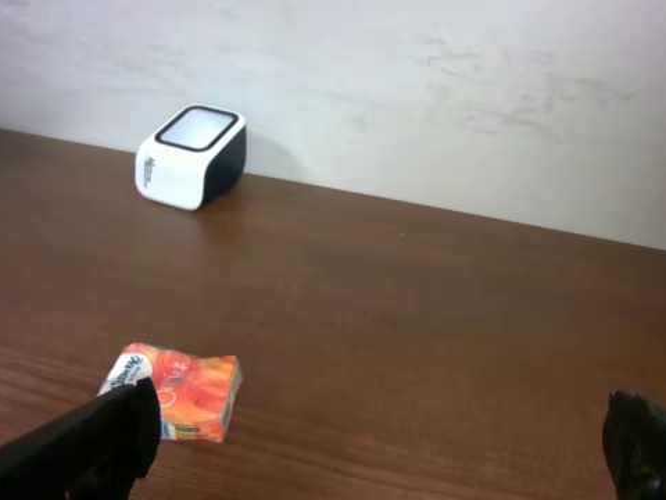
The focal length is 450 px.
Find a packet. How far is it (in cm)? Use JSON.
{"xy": [197, 382], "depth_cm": 27.5}
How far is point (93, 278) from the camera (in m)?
0.391
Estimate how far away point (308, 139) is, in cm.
60.8
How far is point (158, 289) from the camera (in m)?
0.390
